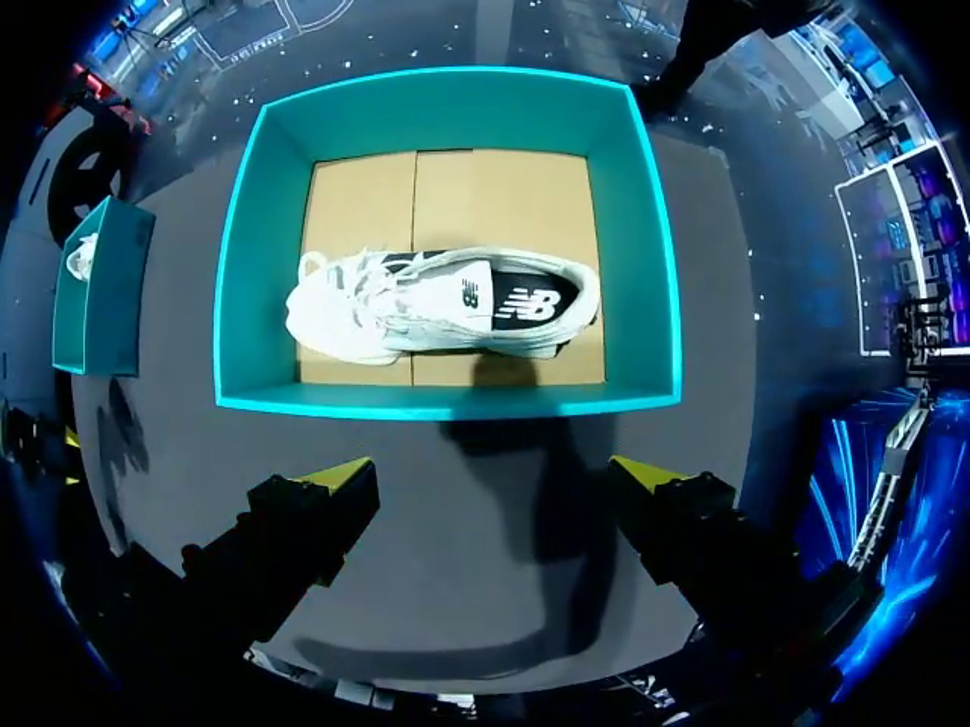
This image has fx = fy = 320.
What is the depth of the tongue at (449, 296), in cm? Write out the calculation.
Real span ≈ 6.4 cm
Edge pixels: (408, 296), (491, 296)
Span in the image = 491 − 408 = 83 px
Distance from the camera = focal length × real span ÷ span in the image = 320 × 6.4 ÷ 83 = 24.7 cm
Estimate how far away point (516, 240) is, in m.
0.341
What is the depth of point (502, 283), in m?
0.287
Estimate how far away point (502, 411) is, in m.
0.203
